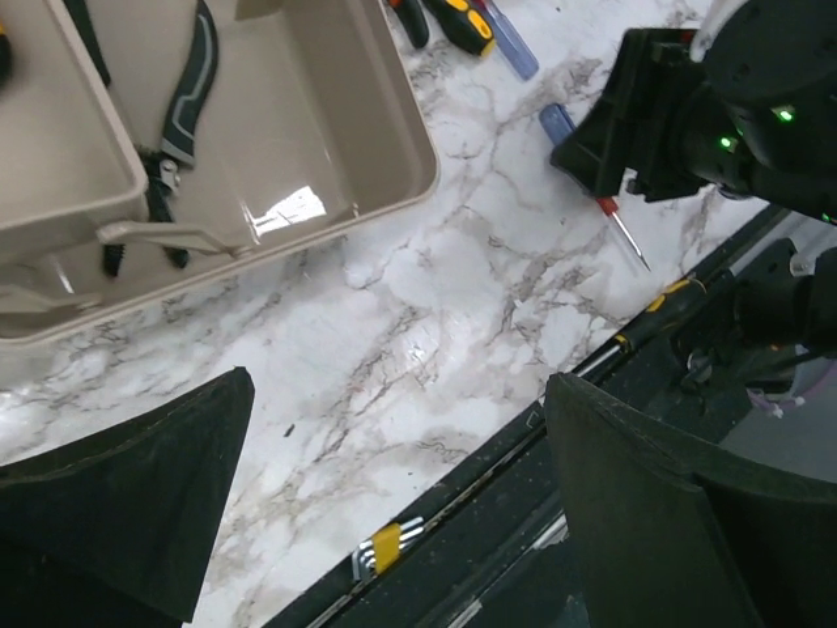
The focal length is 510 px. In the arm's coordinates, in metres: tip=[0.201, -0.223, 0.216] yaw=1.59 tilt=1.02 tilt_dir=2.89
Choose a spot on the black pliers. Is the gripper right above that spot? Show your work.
Black pliers: at (185, 92)
Where the gripper would land: (288, 375)
Error right in the image ≈ -0.068 m
Error up in the image ≈ 0.168 m
Image right, in the arm's axes = (cos(yaw), sin(yaw)) = (cos(1.59), sin(1.59)) = (-0.019, 1.000)
Image up, in the arm's axes = (-sin(yaw), cos(yaw)) = (-1.000, -0.019)
Move = error right · image right + error up · image up = -0.068 · (-0.019, 1.000) + 0.168 · (-1.000, -0.019) = (-0.167, -0.071) m
Target = tip + move = (0.201, -0.223) + (-0.167, -0.071) = (0.034, -0.294) m
Distance to move = √((-0.167)² + (-0.071)²) = 0.181 m
Lined up (within 0.02 m)? 0.181 ≥ 0.02, so no
